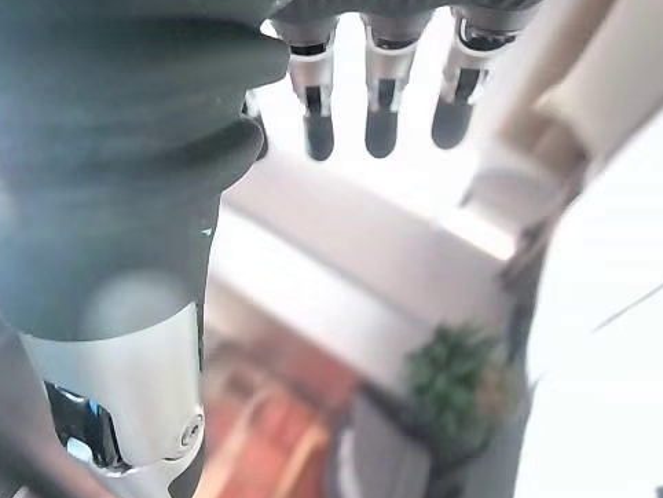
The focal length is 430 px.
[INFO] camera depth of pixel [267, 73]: 6 cm.
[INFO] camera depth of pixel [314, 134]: 16 cm.
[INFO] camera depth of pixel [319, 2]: 9 cm.
